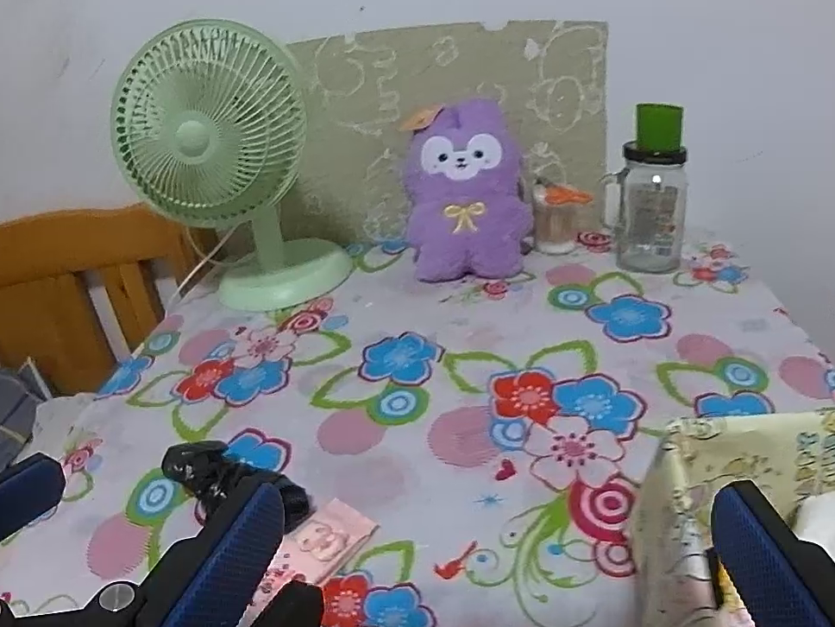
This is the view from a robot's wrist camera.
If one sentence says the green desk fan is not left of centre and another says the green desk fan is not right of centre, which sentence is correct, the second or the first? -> the second
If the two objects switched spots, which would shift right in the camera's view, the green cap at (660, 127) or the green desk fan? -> the green desk fan
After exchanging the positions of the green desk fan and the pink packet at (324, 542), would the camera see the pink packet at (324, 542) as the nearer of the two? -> no
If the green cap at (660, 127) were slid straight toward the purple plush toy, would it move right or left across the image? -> left
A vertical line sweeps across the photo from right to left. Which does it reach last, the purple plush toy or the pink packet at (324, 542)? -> the pink packet
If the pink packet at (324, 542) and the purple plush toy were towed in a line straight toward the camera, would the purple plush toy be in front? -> no
